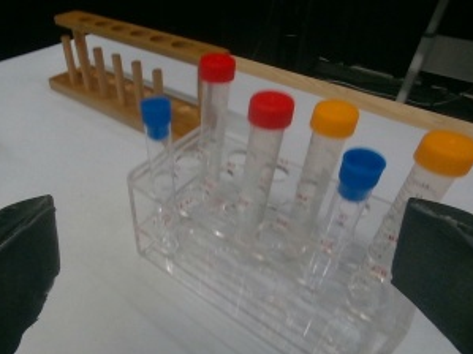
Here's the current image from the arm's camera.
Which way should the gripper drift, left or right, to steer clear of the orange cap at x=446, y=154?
left
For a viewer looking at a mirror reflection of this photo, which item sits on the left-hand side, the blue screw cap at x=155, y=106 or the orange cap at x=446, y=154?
the orange cap
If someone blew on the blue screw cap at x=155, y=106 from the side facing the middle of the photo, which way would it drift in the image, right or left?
left
